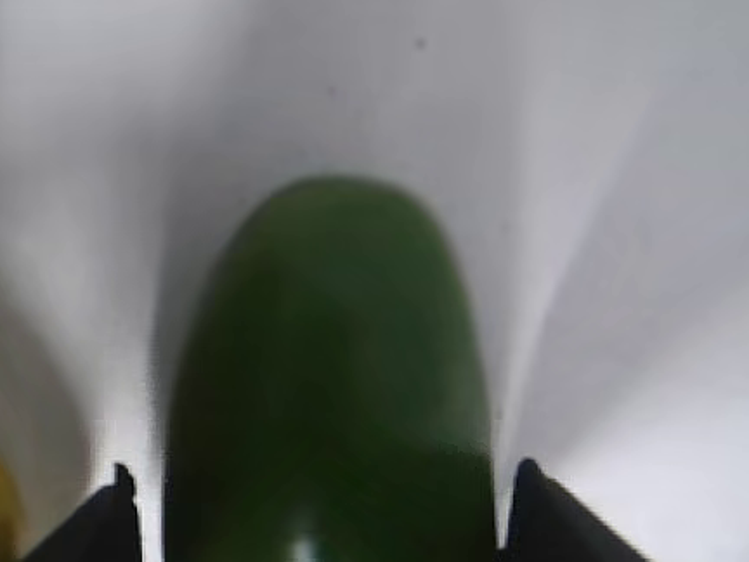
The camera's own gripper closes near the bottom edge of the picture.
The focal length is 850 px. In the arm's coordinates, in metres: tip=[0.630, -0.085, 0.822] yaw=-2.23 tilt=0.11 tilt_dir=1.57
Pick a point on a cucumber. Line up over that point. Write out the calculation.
Cucumber: pixel (328, 408)
Where the gripper would land: (321, 539)
Gap right in the picture ≈ 0.001 m
Gap up in the picture ≈ 0.023 m
Picture right, in the arm's axes = (cos(yaw), sin(yaw)) = (cos(-2.23), sin(-2.23)) = (-0.612, -0.790)
Picture up, in the arm's axes = (-sin(yaw), cos(yaw)) = (0.790, -0.612)
Move = gap right · picture right + gap up · picture up = 0.001 · (-0.612, -0.790) + 0.023 · (0.790, -0.612) = (0.018, -0.015) m
Goal = tip + move = (0.630, -0.085) + (0.018, -0.015) = (0.648, -0.100) m
Length of the move = √(0.018² + (-0.015)²) = 0.023 m
Lined up before the move (within 0.02 m)? 0.023 ≥ 0.02, so no
